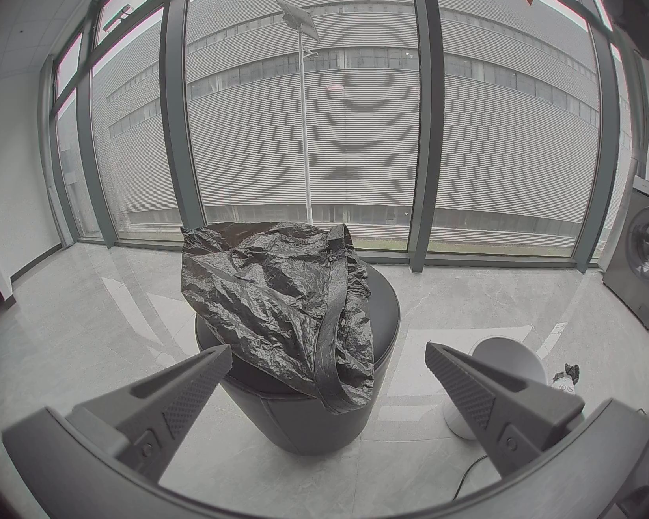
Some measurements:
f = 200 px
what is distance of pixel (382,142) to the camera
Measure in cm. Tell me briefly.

The depth of pixel (382,142) is 88.5 centimetres.

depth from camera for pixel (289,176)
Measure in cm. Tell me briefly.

The depth of pixel (289,176) is 104.3 centimetres.

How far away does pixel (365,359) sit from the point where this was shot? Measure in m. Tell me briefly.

Pixel (365,359) has a depth from the camera of 0.197 metres.

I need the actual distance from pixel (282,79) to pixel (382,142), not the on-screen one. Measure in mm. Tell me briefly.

Measured point to point, pixel (282,79) and pixel (382,142) are 601 millimetres apart.

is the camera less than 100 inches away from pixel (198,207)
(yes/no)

yes

